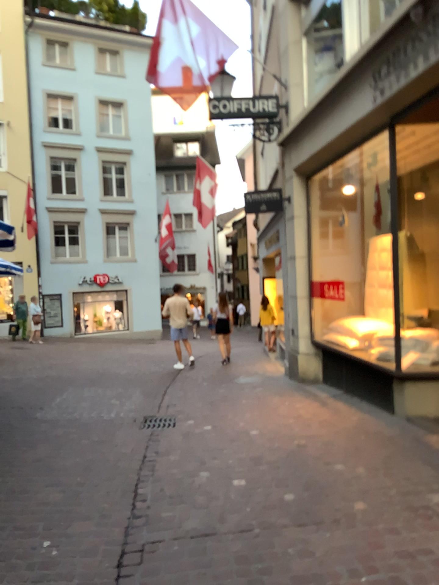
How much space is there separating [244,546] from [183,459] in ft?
4.56

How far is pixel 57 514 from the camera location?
9.82 ft

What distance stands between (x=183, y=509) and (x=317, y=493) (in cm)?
86

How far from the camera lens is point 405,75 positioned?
3.84 meters

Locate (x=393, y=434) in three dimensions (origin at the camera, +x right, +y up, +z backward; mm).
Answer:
(1476, -1252, -4062)

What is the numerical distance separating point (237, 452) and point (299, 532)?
1.31 m

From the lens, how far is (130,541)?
8.71ft

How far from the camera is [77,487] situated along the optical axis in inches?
134

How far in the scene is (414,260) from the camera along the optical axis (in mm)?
4613

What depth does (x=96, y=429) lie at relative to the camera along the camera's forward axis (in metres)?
4.65

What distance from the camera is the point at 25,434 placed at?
4.50 meters

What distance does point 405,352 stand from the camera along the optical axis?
461 centimetres

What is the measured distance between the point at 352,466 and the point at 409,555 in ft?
3.71

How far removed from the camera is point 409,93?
12.7 ft

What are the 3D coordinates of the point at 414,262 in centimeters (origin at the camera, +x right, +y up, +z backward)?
(187, 22, -461)

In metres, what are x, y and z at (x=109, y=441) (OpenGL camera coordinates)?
(-0.98, -1.40, -4.34)
